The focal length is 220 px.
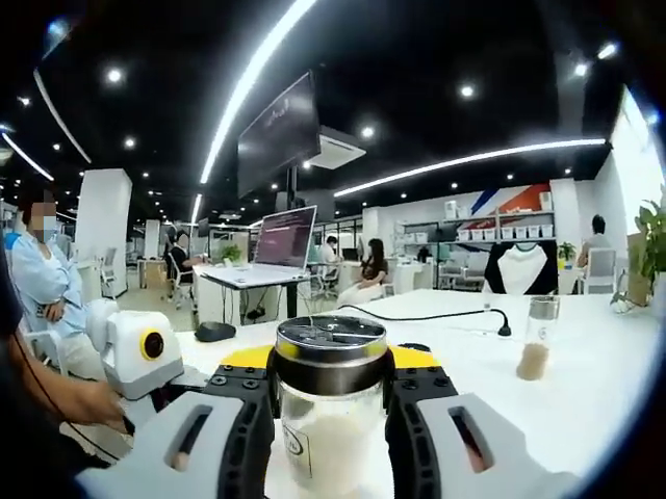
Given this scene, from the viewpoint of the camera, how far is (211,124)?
251.1 centimetres

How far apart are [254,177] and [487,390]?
0.999m

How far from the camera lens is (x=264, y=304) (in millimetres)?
2479

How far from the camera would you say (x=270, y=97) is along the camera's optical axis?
7.204 feet

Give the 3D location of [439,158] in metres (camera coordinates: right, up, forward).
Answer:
(2.124, 1.785, 3.670)

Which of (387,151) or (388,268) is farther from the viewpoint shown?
(387,151)

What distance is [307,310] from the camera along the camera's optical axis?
212.2 centimetres

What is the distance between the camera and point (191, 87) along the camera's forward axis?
1664 mm

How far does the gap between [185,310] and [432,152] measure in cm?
500.4

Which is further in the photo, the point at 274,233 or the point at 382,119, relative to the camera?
the point at 382,119

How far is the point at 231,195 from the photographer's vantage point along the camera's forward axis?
17.074 feet

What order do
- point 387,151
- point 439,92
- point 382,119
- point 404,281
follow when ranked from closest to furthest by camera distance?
point 439,92 < point 382,119 < point 404,281 < point 387,151

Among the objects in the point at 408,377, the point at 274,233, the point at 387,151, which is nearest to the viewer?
the point at 408,377

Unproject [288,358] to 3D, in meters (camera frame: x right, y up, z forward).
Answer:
(-0.018, -0.045, 0.082)

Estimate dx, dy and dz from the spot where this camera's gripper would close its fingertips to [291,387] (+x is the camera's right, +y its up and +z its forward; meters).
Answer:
(-0.028, -0.005, -0.047)

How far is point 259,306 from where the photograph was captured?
248.1cm

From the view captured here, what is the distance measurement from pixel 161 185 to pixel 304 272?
5711mm

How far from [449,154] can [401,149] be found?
987 millimetres

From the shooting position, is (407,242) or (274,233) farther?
(407,242)

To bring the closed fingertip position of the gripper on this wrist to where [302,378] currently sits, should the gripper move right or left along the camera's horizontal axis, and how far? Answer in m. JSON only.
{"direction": "left", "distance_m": 0.023}

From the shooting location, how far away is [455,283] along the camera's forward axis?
3.796 m

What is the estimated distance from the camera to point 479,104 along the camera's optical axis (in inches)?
76.37

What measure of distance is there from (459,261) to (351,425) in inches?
178.13

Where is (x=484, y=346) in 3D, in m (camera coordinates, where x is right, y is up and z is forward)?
(0.308, -0.196, 0.330)

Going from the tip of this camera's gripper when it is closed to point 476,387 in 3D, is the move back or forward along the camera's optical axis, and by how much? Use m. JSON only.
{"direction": "forward", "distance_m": 0.084}

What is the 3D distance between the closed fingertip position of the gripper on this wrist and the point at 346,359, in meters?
0.052

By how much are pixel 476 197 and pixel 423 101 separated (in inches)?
127.34
